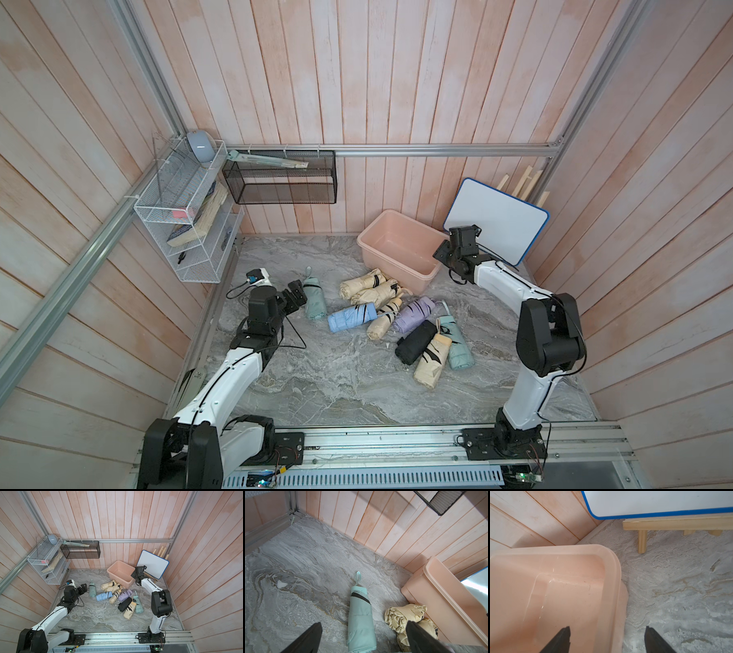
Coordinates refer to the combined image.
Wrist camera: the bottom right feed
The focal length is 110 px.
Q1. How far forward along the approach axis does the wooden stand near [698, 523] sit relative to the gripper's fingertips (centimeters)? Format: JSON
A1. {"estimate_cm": 8.8}

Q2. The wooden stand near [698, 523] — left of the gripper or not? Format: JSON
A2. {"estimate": false}

